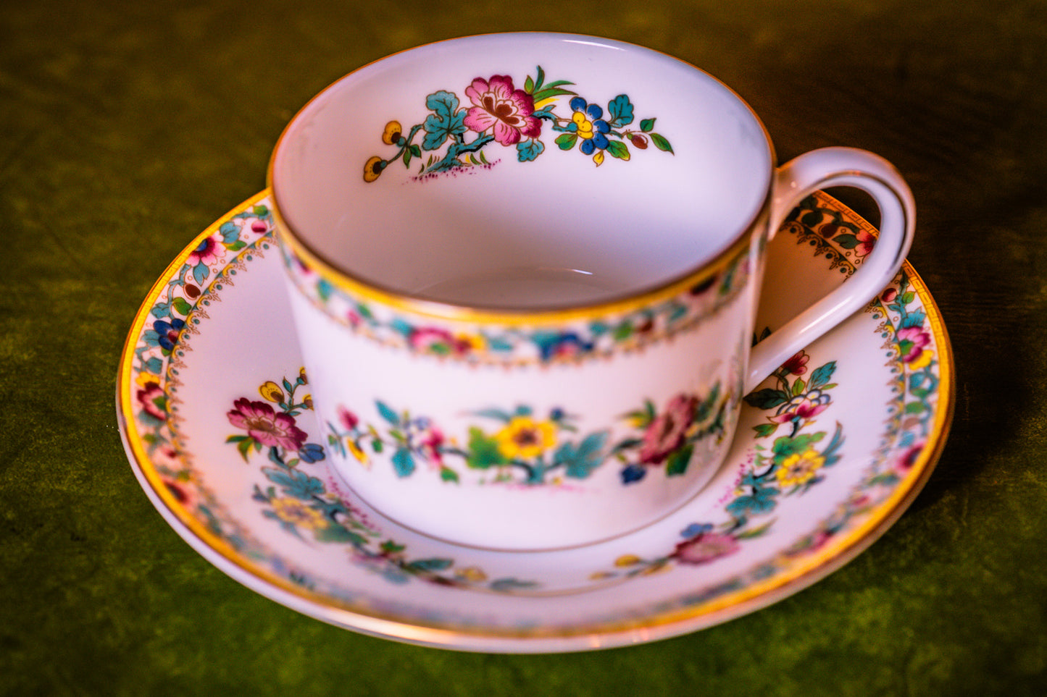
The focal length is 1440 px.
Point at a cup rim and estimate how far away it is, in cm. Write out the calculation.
Position in the image: (509, 312)
Edge pixels: (279, 232), (769, 211)
Size in the image = sqrt((769 - 279)^2 + (232 - 211)^2) = 490 px
Actual size: about 7.3 cm
Depth = focal length * actual size / size in the image = 1440 * 7.3 / 490 = 21.5 cm
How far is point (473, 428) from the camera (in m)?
0.223
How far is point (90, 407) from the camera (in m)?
0.292
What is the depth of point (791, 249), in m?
0.290
